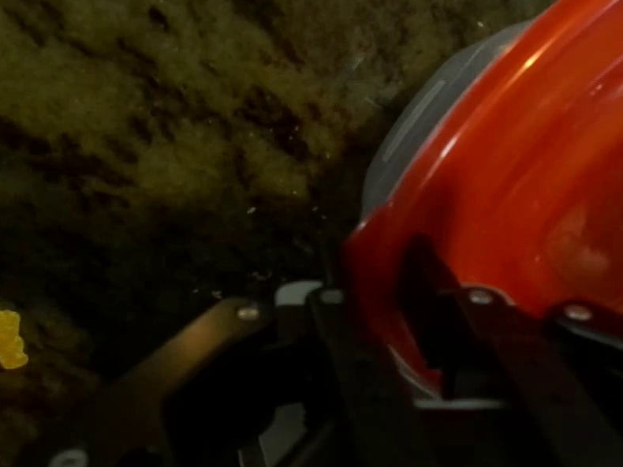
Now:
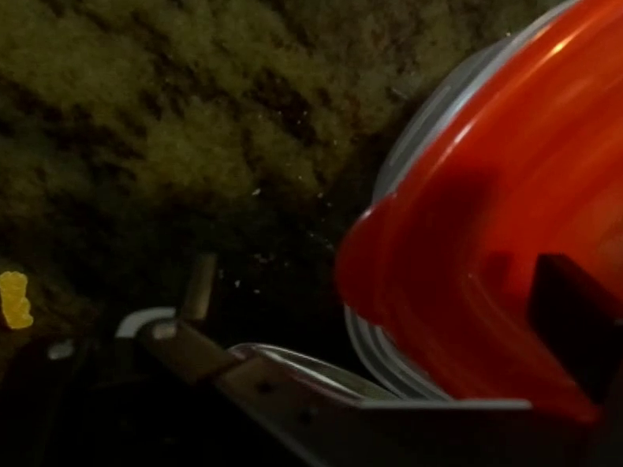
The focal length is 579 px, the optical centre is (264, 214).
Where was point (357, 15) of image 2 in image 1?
[344, 28]
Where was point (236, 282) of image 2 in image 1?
hidden
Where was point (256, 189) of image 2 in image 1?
[251, 207]
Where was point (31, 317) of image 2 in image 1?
[26, 355]
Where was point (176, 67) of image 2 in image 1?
[164, 90]
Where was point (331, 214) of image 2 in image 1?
[326, 226]
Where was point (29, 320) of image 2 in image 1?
[24, 359]
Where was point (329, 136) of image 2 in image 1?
[321, 149]
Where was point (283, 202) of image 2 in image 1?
[278, 218]
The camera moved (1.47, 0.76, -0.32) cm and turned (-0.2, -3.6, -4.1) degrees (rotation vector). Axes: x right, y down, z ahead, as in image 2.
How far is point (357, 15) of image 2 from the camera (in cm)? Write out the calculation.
Match in image 1: (344, 28)
Lens distortion: small
Without the rotation = (344, 28) rotated by (0.2, 3.6, 4.1) degrees = (395, 31)
Parallax in x = 395 − 357 = 38 px
Pixels from centre = 395 − 264 = 131 px
Depth = (focal length × move right − pixels from centre × move ahead) / parallax = (579 × 1.47 − 131 × (-0.32)) / 38 = (851.13 − (-41.92)) / 38 = 893.05 / 38 = 23.5 cm
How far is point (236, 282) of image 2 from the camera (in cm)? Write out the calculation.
Match in image 1: hidden, so can't triangulate
Estimated depth ≈ 28.8 cm
